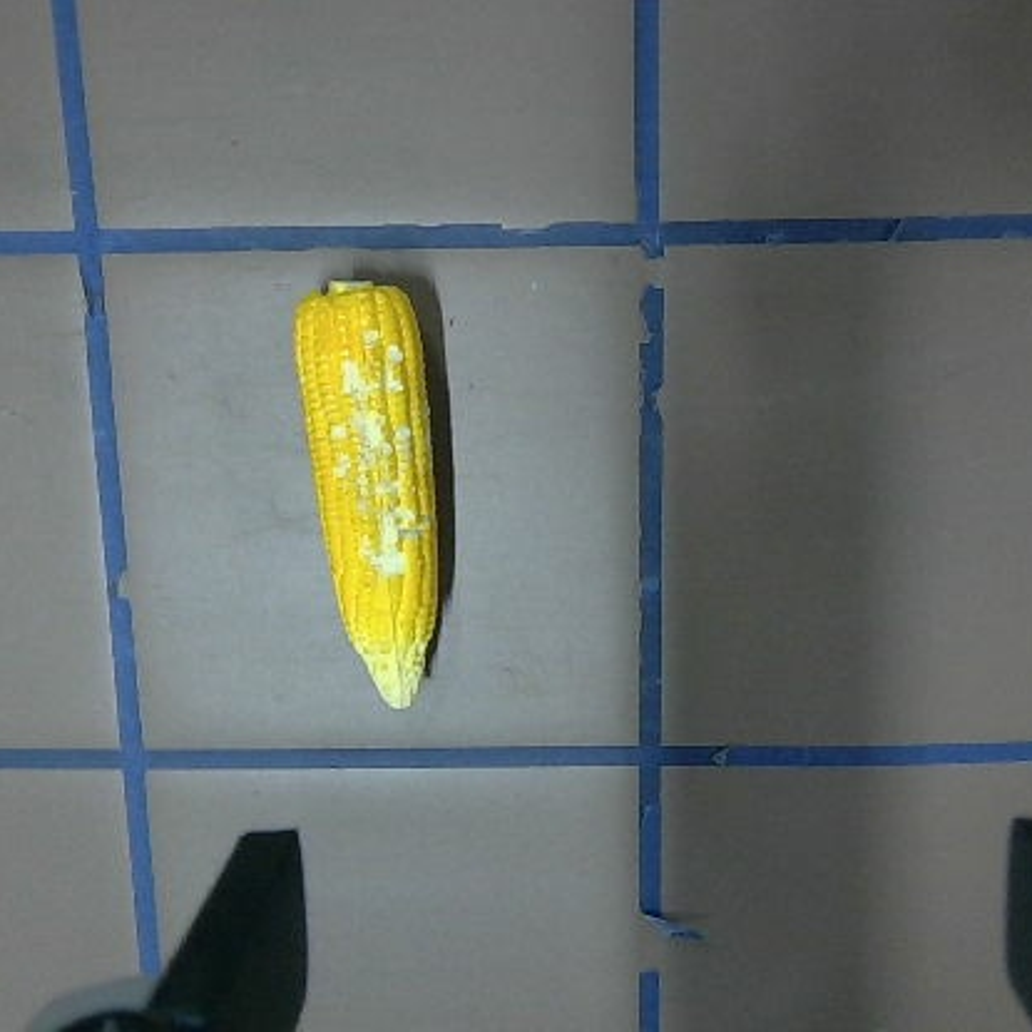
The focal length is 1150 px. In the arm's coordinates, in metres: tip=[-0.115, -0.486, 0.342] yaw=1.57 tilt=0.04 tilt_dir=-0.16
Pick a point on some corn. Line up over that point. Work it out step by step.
Corn: pixel (359, 346)
Spot straight below the gripper: (595, 452)
Gap right in the picture ≈ -0.092 m
Gap up in the picture ≈ 0.051 m
Picture right, in the arm's axes = (cos(yaw), sin(yaw)) = (cos(1.57), sin(1.57)) = (0.001, 1.000)
Picture up, in the arm's axes = (-sin(yaw), cos(yaw)) = (-1.000, 0.001)
Move = gap right * picture right + gap up * picture up = -0.092 * (0.001, 1.000) + 0.051 * (-1.000, 0.001) = (-0.051, -0.092) m
Target = tip + move = (-0.115, -0.486) + (-0.051, -0.092) = (-0.166, -0.578) m
Length of the move = sqrt((-0.051)^2 + (-0.092)^2) = 0.105 m
Lined up before moving (within 0.02 m)? 0.105 >= 0.02, so no
